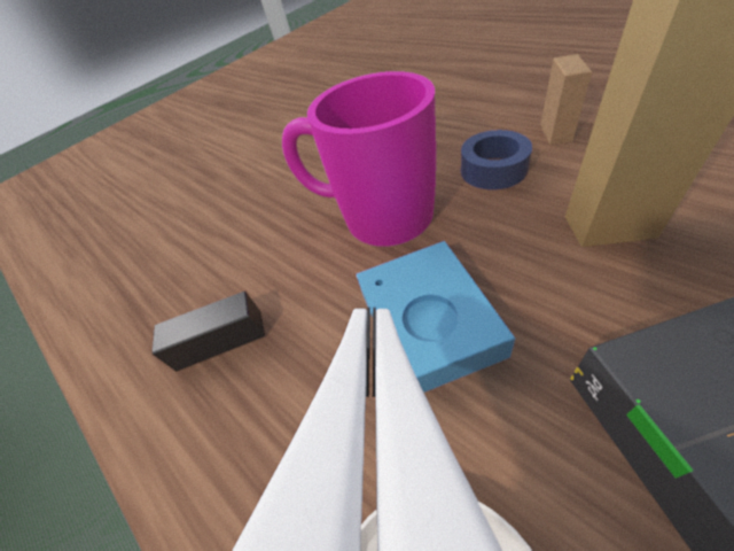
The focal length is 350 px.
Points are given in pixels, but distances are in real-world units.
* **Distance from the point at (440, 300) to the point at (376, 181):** 7.3 cm
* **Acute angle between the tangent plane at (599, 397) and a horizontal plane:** 90°
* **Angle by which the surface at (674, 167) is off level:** 90°
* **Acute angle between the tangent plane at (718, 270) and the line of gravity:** 90°
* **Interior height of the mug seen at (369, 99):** 7.8 cm
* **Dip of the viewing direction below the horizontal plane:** 49°
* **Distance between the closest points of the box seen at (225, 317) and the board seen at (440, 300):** 6.3 cm
